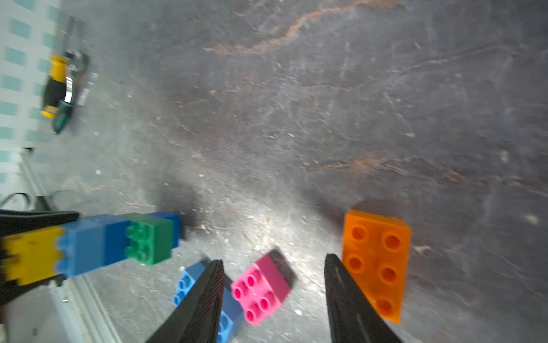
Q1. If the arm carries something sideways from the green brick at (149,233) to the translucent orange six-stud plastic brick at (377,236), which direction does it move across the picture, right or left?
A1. right

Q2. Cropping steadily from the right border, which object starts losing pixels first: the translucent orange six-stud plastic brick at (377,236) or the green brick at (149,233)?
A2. the translucent orange six-stud plastic brick

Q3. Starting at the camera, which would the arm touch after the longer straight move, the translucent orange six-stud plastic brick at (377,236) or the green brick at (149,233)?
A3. the green brick

